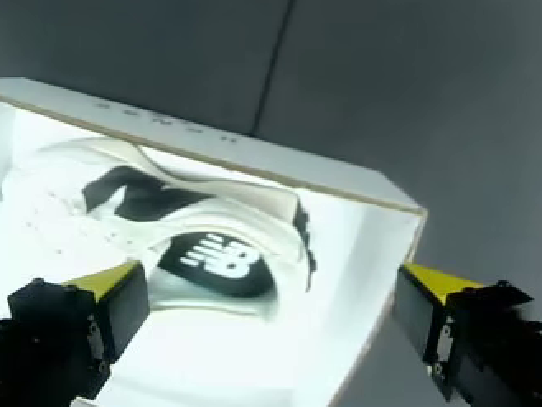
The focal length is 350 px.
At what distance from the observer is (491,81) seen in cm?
27.7

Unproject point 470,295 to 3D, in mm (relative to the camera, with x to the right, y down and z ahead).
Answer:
(50, 26, 77)

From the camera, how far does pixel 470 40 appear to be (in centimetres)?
26.5

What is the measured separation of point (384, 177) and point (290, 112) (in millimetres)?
99

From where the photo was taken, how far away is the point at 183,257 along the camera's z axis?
0.276 meters

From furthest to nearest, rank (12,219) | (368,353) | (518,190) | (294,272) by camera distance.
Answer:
1. (368,353)
2. (518,190)
3. (12,219)
4. (294,272)

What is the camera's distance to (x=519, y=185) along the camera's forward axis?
31.3 centimetres

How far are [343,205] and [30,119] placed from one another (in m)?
0.319

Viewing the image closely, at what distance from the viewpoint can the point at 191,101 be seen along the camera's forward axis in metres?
0.285

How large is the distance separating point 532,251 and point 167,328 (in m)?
0.437

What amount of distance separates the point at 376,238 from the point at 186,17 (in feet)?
0.816

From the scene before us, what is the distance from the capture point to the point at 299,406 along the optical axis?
0.348 m

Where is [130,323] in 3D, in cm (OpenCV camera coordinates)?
(-4.3, 3.9, 9.9)

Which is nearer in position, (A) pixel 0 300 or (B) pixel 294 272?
(B) pixel 294 272

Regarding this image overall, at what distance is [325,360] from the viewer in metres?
0.322

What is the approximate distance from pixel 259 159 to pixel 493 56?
0.833 ft

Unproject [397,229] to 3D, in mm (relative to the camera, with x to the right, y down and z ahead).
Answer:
(92, 22, 244)

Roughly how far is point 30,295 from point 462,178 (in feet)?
1.140

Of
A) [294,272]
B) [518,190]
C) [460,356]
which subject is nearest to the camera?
[460,356]

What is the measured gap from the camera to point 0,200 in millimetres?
281

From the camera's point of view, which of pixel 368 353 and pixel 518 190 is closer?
pixel 518 190

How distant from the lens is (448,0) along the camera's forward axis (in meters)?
0.253
